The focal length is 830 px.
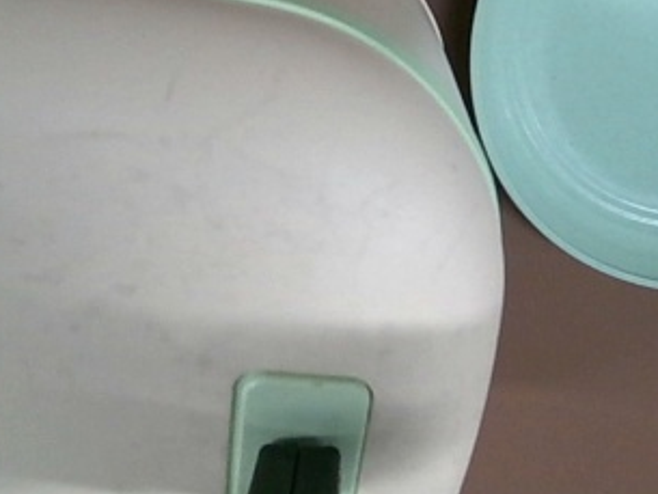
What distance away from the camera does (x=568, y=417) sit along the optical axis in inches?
15.46

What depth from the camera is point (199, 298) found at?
0.482 ft

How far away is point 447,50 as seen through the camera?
0.996ft

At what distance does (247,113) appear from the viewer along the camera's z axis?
138 mm

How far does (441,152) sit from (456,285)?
0.025m

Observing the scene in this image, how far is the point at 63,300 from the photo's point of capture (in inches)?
5.81

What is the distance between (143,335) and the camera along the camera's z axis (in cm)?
15.0

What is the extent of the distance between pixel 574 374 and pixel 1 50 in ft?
1.012

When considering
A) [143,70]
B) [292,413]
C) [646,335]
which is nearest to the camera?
[143,70]

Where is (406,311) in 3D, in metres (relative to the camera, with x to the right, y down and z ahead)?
(0.014, 0.011, 0.151)

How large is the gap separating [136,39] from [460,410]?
9.4cm

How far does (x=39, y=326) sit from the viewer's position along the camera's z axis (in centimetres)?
15.0

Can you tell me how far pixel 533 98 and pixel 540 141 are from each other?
17 mm

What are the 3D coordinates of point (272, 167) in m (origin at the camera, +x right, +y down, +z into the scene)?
(-0.009, -0.013, 0.139)

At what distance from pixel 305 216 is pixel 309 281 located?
0.012 metres

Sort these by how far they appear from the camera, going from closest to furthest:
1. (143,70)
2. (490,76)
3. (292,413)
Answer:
1. (143,70)
2. (292,413)
3. (490,76)

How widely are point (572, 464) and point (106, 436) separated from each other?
0.301 meters

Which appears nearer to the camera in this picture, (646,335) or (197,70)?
(197,70)

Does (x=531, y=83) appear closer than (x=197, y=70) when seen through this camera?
No

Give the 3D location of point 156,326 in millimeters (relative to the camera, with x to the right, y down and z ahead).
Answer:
(-30, 14, 150)

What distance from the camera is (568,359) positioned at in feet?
1.234

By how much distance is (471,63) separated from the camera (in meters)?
0.286

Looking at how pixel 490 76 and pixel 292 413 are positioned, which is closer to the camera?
pixel 292 413
